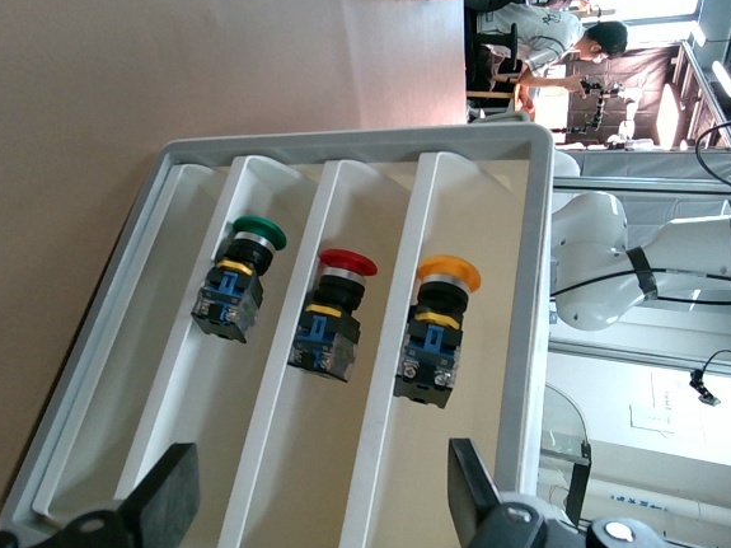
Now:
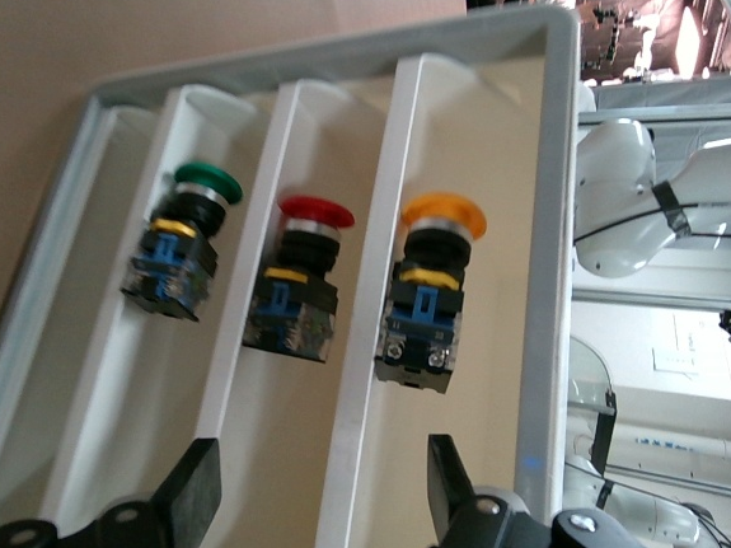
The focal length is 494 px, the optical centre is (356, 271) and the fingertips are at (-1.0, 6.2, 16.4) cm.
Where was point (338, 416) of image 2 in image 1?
[366, 419]
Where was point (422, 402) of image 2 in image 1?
[425, 416]
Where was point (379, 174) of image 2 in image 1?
[402, 239]
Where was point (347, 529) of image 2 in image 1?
[366, 525]
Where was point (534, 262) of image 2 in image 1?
[515, 312]
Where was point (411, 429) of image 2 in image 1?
[415, 438]
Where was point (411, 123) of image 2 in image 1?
[428, 202]
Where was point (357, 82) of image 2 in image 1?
[386, 163]
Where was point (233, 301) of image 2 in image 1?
[282, 328]
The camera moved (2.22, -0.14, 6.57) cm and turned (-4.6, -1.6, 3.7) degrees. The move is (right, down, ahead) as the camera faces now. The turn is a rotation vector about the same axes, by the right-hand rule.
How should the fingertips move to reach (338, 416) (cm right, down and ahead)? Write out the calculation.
In image 1: (366, 419)
Lens distortion: small
With the camera's turn undone = (366, 419) rotated by (4.6, 1.6, -3.7) degrees = (388, 376)
Disparity in x = 388 − 338 = 50 px
Pixels from centre = 388 − 356 = 32 px
Depth = (focal length × move right − pixels from centre × move ahead) ÷ disparity = (494 × 2.22 − 32 × 6.57) ÷ 50 = (1096.68 − 210.24) ÷ 50 = 886.44 ÷ 50 = 17.7 cm
Right of the camera = (x − centre x) × depth ÷ focal length = (338 − 356) × 17.7 ÷ 494 = -0.6 cm
Down from the camera = (y − centre y) × depth ÷ focal length = (416 − 271) × 17.7 ÷ 494 = 5.2 cm
Offset = (right, down, depth) − fingertips = (-0.6, 5.2, 17.7) − (-1.0, 6.2, 16.4) = (0.4, -1.0, 1.3) cm
Between the fingers? maybe
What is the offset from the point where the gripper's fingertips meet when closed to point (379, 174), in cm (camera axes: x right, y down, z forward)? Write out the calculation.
In image 1: (402, 239)
Lens distortion: small
With the camera's turn undone = (402, 239) rotated by (4.6, 1.6, -3.7) degrees = (413, 195)
Disparity in x = 413 − 379 = 34 px
Pixels from centre = 413 − 356 = 57 px
Depth = (focal length × move right − pixels from centre × move ahead) ÷ disparity = (494 × 2.22 − 57 × 6.57) ÷ 34 = (1096.68 − 374.49) ÷ 34 = 722.19 ÷ 34 = 21.2 cm
Right of the camera = (x − centre x) × depth ÷ focal length = (379 − 356) × 21.2 ÷ 494 = 1.0 cm
Down from the camera = (y − centre y) × depth ÷ focal length = (174 − 271) × 21.2 ÷ 494 = -4.2 cm
Offset = (right, down, depth) − fingertips = (1.0, -4.2, 21.2) − (-1.0, 6.2, 16.4) = (2.0, -10.4, 4.8) cm
Between the fingers? no
